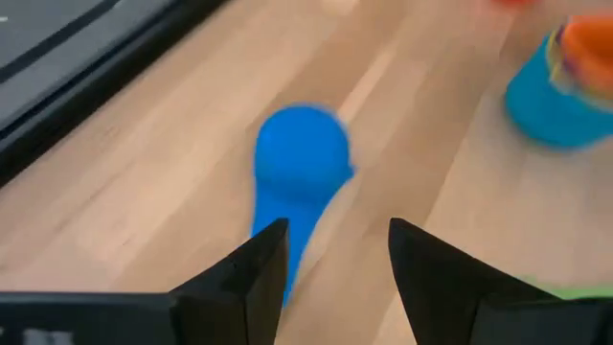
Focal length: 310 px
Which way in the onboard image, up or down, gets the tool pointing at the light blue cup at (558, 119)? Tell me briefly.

Up, in the camera frame.

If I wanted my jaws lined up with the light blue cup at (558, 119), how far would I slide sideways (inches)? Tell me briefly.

6.7 inches to the right or so.

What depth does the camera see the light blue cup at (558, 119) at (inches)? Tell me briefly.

Looks like 8.7 inches.

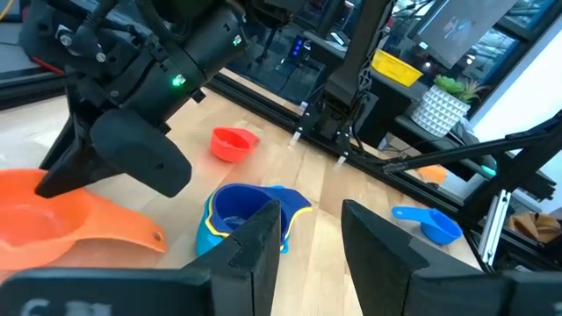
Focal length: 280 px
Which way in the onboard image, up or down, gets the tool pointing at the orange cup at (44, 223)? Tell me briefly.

Down, in the camera frame.

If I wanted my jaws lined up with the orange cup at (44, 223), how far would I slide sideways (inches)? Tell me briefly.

7.7 inches to the left or so.

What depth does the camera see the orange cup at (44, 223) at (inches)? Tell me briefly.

Looks like 8.6 inches.

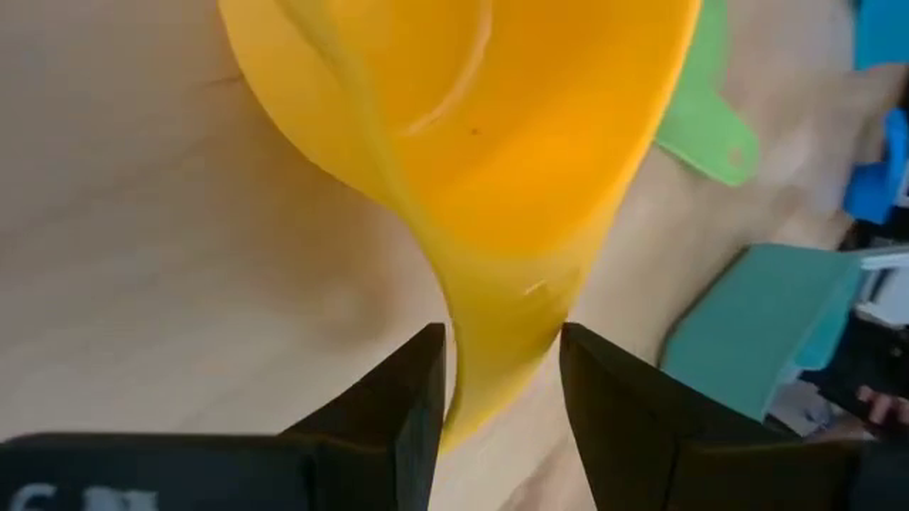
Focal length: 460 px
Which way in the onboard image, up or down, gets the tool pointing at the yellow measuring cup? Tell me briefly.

Up, in the camera frame.

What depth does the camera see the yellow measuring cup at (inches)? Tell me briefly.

Looks like 4.3 inches.

